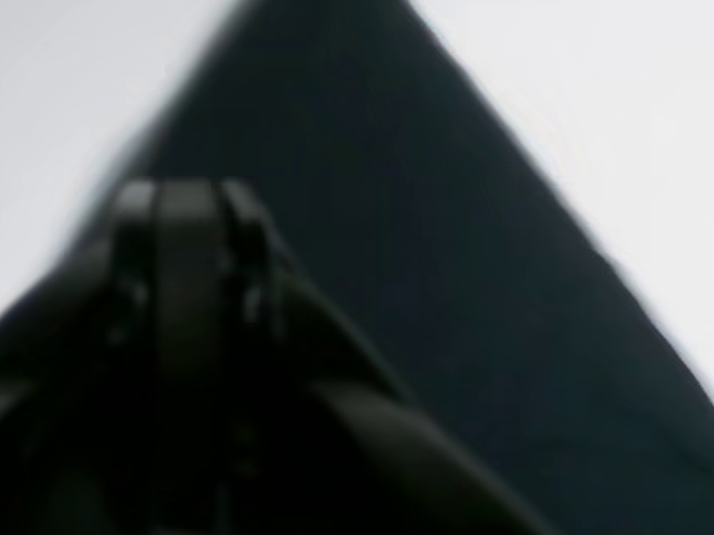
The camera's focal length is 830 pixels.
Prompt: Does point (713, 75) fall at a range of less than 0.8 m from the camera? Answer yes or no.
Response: Yes.

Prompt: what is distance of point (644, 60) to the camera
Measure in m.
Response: 0.403 m.

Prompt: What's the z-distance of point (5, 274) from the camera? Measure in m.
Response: 0.217 m.

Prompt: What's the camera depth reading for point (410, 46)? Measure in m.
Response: 0.314 m.

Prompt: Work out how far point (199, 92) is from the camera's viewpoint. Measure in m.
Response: 0.258 m.

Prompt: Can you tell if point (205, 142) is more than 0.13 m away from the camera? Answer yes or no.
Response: Yes.

